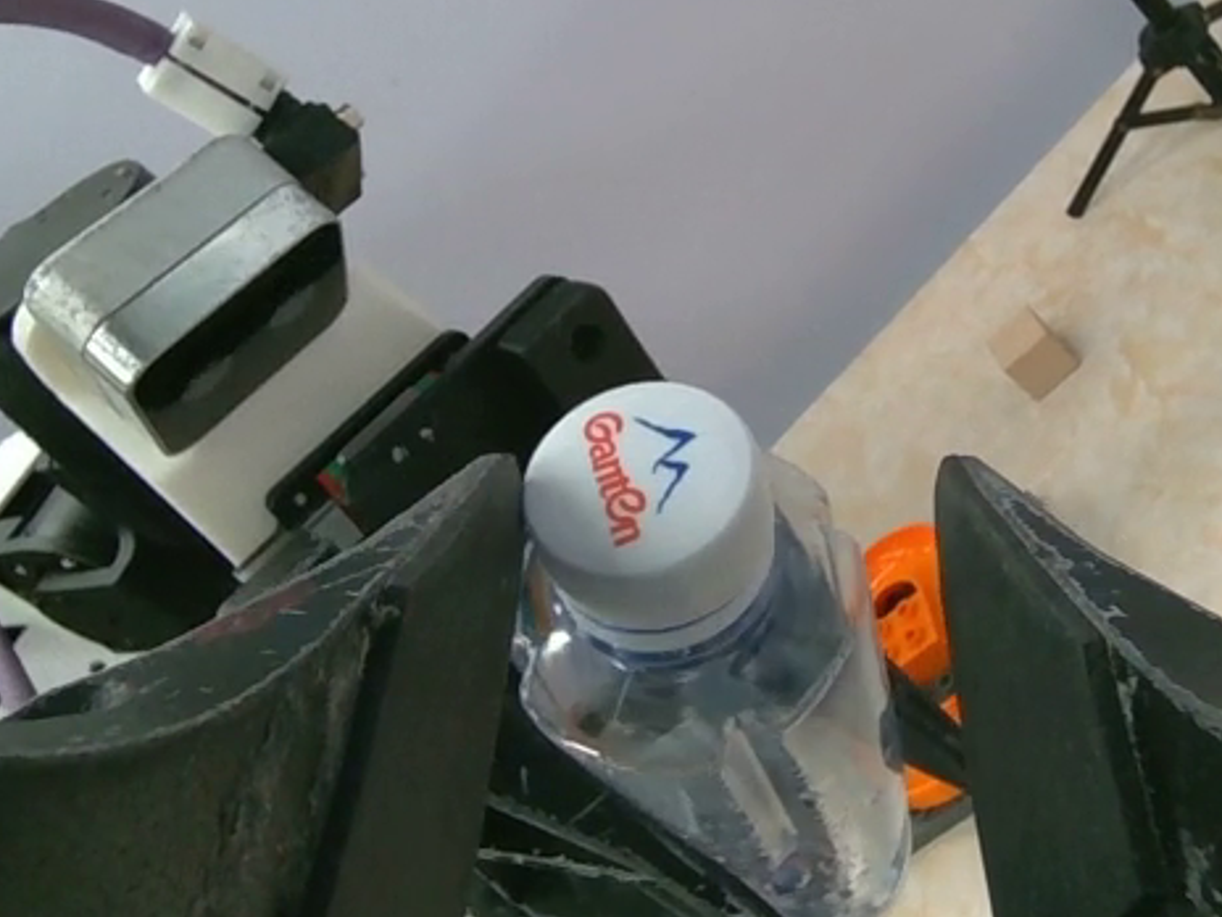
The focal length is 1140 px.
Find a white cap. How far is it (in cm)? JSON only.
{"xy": [649, 501], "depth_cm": 14.2}
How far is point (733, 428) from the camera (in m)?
0.15
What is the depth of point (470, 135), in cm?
70.2
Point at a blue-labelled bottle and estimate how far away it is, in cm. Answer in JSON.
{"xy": [701, 683], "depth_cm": 15.4}
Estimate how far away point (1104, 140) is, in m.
0.64
